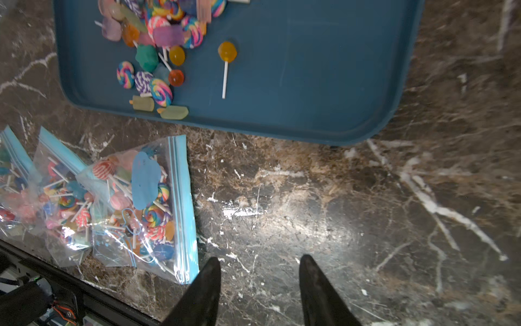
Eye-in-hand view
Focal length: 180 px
Where is the blue tray at [317, 72] left-right relative to the gripper fingers, and how far? Roughly is fine.
=> 44mm to the right
What vertical offset, in the gripper frame, lies between the blue tray at [317, 72] and the gripper's approach axis? Roughly is fine.
=> 82mm up
lateral offset of the ziploc bag at [138, 181] from the gripper fingers? Roughly is fine.
=> 137mm to the left
tcp to the light-blue zip strip at [58, 150] along the approach axis, how far
Roughly is fine.
=> 168mm
How far across, left or right, is the light-blue zip strip at [58, 150] from the jaws? Roughly is fine.
=> 280mm to the left
